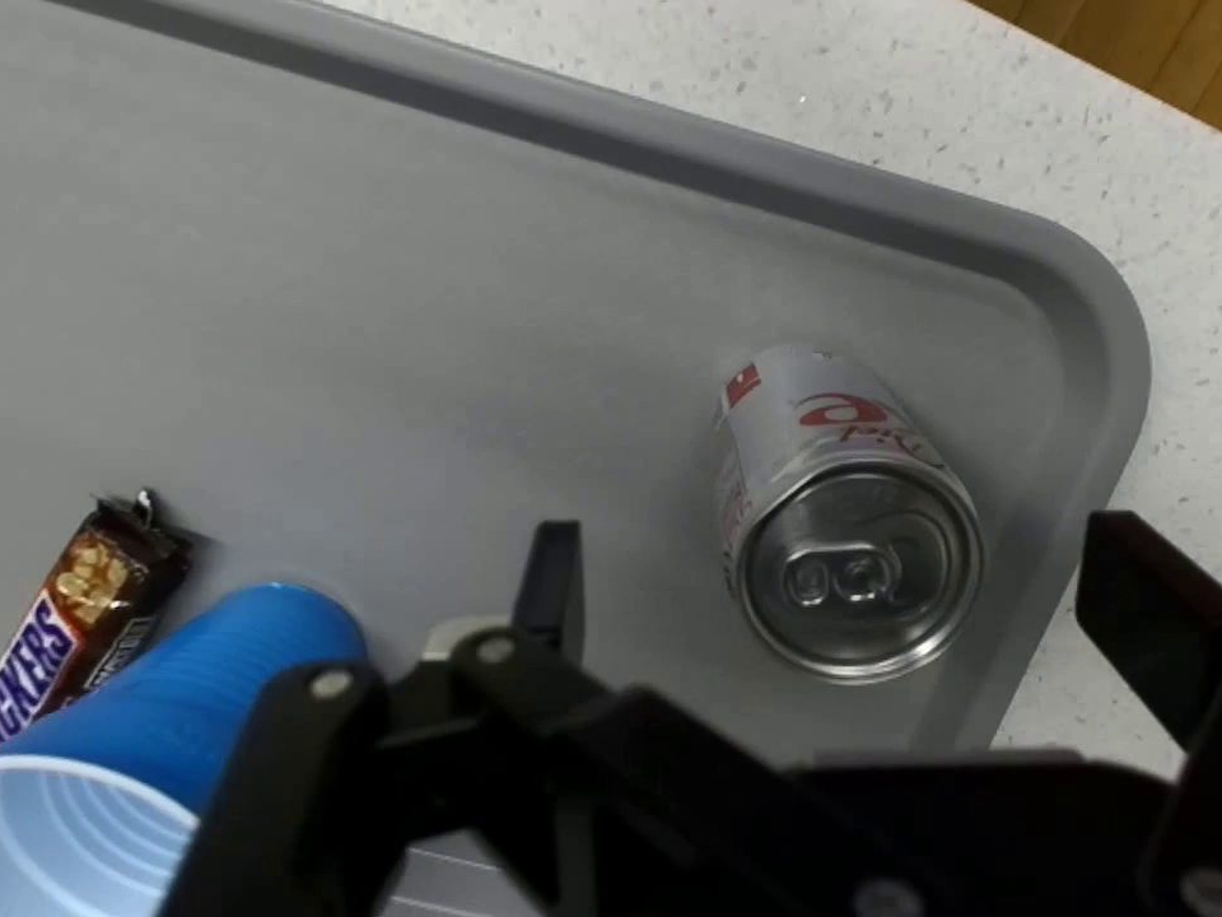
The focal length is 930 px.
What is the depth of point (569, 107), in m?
0.255
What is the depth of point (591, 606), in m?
0.322
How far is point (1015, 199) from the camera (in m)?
0.277
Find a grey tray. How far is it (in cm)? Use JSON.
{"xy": [289, 265], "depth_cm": 28.4}
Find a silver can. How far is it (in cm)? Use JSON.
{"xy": [844, 504], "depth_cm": 19.4}
